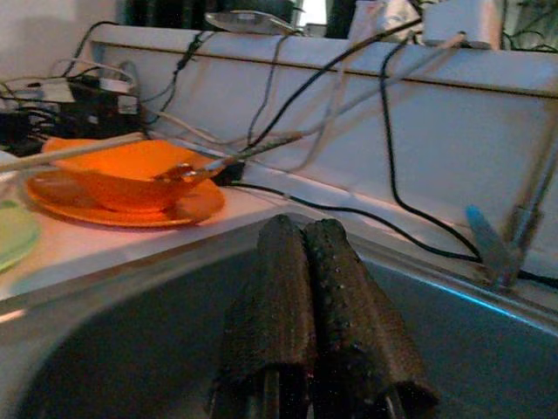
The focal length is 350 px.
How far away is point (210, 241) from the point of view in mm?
369

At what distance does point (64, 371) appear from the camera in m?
0.21

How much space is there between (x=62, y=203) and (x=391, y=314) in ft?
1.30

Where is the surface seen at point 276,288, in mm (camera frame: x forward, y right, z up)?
(67, 0, -16)

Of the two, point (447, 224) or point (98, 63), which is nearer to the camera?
point (447, 224)

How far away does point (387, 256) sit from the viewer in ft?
1.31

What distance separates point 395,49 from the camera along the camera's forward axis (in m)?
0.39

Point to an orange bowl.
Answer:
(123, 179)

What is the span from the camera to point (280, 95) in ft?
1.70

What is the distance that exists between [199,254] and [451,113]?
0.32 metres

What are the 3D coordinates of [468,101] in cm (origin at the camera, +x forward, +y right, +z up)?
(38.3, 21.0, 11.5)

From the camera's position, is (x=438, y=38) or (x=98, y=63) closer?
(x=438, y=38)

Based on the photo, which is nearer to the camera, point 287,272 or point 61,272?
point 287,272

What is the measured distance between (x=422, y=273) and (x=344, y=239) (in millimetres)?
325

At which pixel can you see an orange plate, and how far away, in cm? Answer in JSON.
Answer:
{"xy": [175, 210], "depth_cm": 40.8}

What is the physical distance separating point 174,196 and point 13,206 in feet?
0.49

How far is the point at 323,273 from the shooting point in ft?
0.24

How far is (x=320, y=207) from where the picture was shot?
507 millimetres

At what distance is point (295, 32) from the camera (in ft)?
1.62
